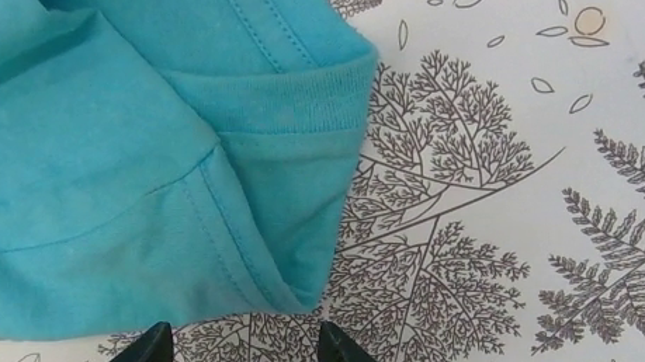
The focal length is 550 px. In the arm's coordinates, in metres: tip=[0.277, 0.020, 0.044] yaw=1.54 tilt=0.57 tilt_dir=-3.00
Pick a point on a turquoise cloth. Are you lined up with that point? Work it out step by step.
Turquoise cloth: at (77, 128)
Going straight down, the gripper lands at: (252, 305)
Error right in the picture ~ -0.054 m
Error up in the picture ~ 0.051 m
Picture right, in the arm's axes = (cos(yaw), sin(yaw)) = (cos(1.54), sin(1.54)) = (0.031, 1.000)
Picture up, in the arm's axes = (-sin(yaw), cos(yaw)) = (-1.000, 0.031)
Move = error right * picture right + error up * picture up = -0.054 * (0.031, 1.000) + 0.051 * (-1.000, 0.031) = (-0.053, -0.052) m
Goal = tip + move = (0.277, 0.020) + (-0.053, -0.052) = (0.224, -0.032) m
Distance to move = sqrt((-0.053)**2 + (-0.052)**2) = 0.074 m
Lined up (within 0.02 m)? 0.074 >= 0.02, so no
